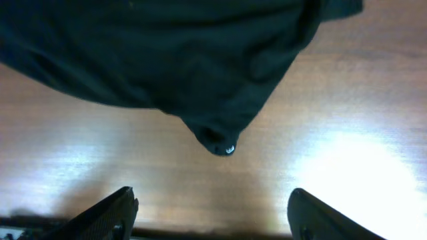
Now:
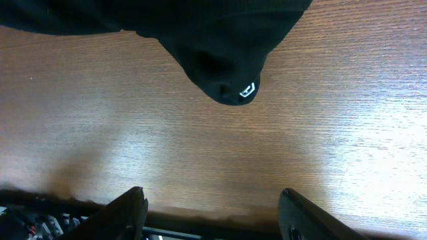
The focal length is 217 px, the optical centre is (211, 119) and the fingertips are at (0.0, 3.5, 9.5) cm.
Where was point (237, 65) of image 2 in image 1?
[226, 137]
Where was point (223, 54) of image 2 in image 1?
[216, 131]
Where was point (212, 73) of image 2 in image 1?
[212, 140]
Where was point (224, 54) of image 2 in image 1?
[217, 131]
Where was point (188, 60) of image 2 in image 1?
[198, 130]
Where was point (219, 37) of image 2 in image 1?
[215, 123]
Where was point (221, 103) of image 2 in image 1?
[214, 155]
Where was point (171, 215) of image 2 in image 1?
[170, 231]
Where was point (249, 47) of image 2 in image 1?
[230, 128]
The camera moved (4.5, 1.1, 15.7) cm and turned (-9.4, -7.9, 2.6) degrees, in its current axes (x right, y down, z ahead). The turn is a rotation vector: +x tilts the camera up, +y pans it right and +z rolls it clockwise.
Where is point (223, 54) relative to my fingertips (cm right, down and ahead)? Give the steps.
Match in image 1: (216, 131)
Lens distortion: small
With the camera's turn undone = (216, 131) rotated by (9.4, 7.9, -2.6) degrees = (246, 94)
Disparity in y = 94 - 54 = 40 px
Pixels from centre = 94 - 119 = -25 px
Depth = (focal length × move down - pixels from centre × move ahead) / disparity = (217 × 1.1 - (-25) × 15.7) / 40 = (238.7 - (-392.5)) / 40 = 631.2 / 40 = 15.8 cm
Right of the camera = (x - centre x) × depth / focal length = (223 - 211) × 15.8 / 217 = 0.9 cm
Down from the camera = (y - centre y) × depth / focal length = (54 - 119) × 15.8 / 217 = -4.7 cm
From the fingertips = (right, down, depth) - fingertips = (0.9, -4.7, 15.8) - (0.0, 3.5, 9.5) = (0.9, -8.2, 6.3) cm
Between the fingers? no
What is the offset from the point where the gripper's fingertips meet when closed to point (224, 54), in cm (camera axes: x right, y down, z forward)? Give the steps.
Match in image 1: (217, 131)
Lens distortion: small
With the camera's turn undone = (217, 131) rotated by (9.4, 7.9, -2.6) degrees = (247, 94)
Disparity in y = 94 - 54 = 40 px
Pixels from centre = 94 - 119 = -25 px
Depth = (focal length × move down - pixels from centre × move ahead) / disparity = (217 × 1.1 - (-25) × 15.7) / 40 = (238.7 - (-392.5)) / 40 = 631.2 / 40 = 15.8 cm
Right of the camera = (x - centre x) × depth / focal length = (224 - 211) × 15.8 / 217 = 0.9 cm
Down from the camera = (y - centre y) × depth / focal length = (54 - 119) × 15.8 / 217 = -4.7 cm
From the fingertips = (right, down, depth) - fingertips = (0.9, -4.7, 15.8) - (0.0, 3.5, 9.5) = (0.9, -8.2, 6.3) cm
Between the fingers? no
